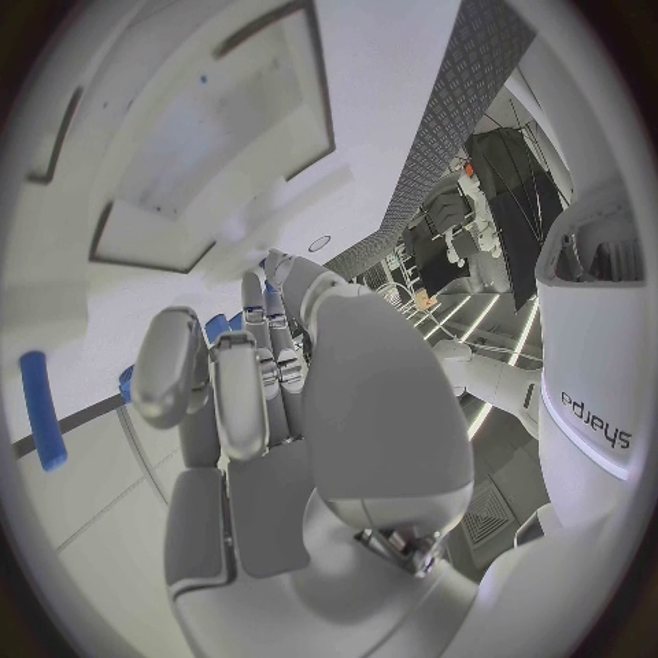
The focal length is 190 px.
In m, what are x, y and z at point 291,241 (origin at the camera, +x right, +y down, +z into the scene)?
(-0.024, -0.051, 0.129)

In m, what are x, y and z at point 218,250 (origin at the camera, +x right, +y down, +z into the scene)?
(-0.057, -0.034, 0.087)

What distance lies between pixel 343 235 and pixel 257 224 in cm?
11.3

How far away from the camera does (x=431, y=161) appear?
0.121m

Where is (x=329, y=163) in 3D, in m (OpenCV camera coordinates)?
(0.003, -0.063, 0.075)

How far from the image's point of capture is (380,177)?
0.111m

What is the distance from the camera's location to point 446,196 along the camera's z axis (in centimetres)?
126.1

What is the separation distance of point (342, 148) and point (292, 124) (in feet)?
0.146

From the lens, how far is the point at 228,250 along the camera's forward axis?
9.2cm

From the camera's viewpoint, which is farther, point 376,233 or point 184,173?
point 376,233

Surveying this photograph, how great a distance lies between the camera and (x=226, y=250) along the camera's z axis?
0.300 feet

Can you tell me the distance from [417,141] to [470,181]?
2.743m

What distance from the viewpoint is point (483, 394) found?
35.1 centimetres

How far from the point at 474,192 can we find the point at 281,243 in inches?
110.89

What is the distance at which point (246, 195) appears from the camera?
0.050 m

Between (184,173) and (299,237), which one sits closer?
(184,173)

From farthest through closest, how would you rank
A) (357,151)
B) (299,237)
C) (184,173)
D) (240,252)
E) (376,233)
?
(376,233) → (299,237) → (240,252) → (357,151) → (184,173)

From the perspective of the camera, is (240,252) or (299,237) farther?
(299,237)

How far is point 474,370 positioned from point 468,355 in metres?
0.036

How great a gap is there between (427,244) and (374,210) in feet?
9.236

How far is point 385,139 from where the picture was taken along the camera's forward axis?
74 mm

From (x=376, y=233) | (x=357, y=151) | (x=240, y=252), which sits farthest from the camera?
(x=376, y=233)

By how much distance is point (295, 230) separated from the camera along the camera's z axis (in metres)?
0.119
